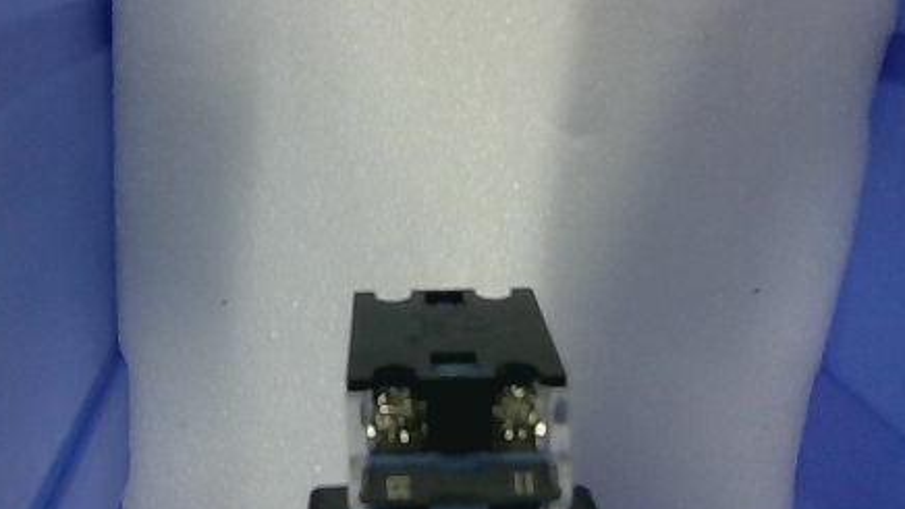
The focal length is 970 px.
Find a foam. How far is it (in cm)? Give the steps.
Position in the image: (495, 21)
Endpoints: (118, 189), (847, 241)
Apparent size = sqrt((847 - 118)^2 + (241 - 189)^2) = 731 px
Actual size ≈ 17.4 cm
Distance from the camera = focal length * actual size / apparent size = 970 * 17.4 / 731 = 23.1 cm
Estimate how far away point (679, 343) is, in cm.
24.0
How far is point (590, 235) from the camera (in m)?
0.231
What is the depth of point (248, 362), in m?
0.233
